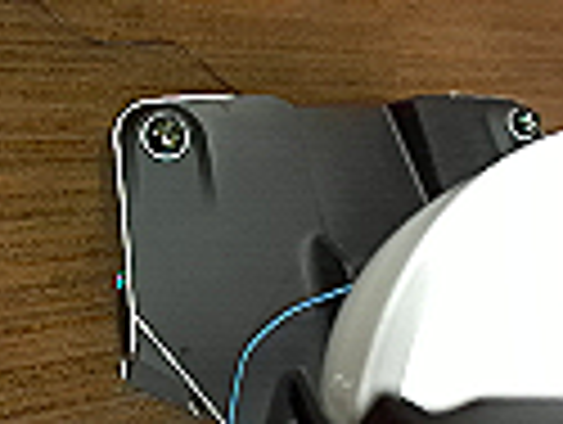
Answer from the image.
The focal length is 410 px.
- I'd like the distance from the camera to pixel 430,164. [mm] Digits only.
= 597
- hey which is further back, pixel 146,164 or pixel 470,60
= pixel 470,60
- i need the depth for pixel 47,29
[mm] Digits only.
= 676
- What's the depth to pixel 155,169 in mm? Digits only.
= 453
- At what distance from the camera does pixel 141,119 appear in mm? Digits only.
= 461
- What's the distance from my viewpoint to pixel 245,187 in mm? Digits only.
= 481
